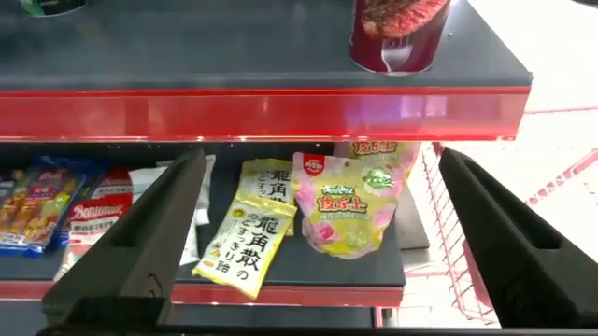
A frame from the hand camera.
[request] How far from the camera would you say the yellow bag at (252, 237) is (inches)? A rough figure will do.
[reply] That's 23 inches.
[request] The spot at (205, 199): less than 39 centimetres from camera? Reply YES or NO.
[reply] NO
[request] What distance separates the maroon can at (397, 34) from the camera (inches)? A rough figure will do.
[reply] Depth: 8 inches.
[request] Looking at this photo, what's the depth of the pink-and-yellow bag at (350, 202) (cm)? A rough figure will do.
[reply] Close to 49 centimetres.
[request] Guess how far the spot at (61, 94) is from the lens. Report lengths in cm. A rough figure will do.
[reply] I'd estimate 24 centimetres.
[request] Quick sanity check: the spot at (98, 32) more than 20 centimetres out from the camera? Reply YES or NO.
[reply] YES
